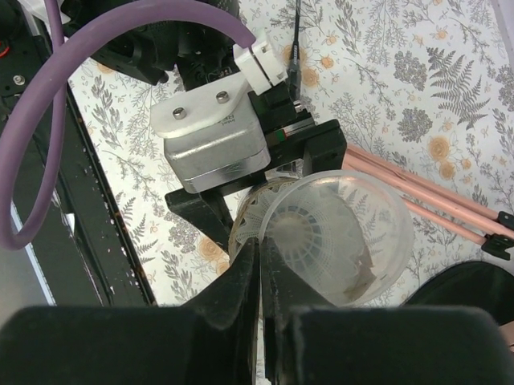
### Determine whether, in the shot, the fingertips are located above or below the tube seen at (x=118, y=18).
The fingertips appear below the tube seen at (x=118, y=18) in the shot.

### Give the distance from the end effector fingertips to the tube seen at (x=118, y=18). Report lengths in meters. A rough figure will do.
Straight-line range from the fingertips to the tube seen at (x=118, y=18): 0.10 m.

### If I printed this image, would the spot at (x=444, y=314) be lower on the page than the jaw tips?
Yes.

